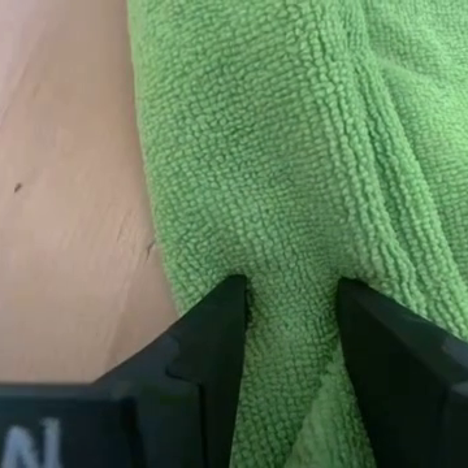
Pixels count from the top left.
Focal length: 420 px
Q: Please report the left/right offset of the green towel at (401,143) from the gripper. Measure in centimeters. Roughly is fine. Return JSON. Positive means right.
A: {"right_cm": 3}
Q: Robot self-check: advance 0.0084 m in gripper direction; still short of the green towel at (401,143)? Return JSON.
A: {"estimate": true}
